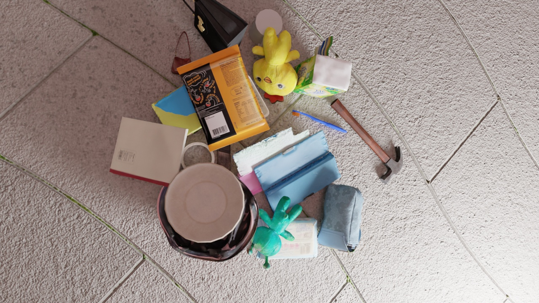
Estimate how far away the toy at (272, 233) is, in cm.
102.5
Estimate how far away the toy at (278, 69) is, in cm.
104.9
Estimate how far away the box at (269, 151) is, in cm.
106.9
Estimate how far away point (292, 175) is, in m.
1.073
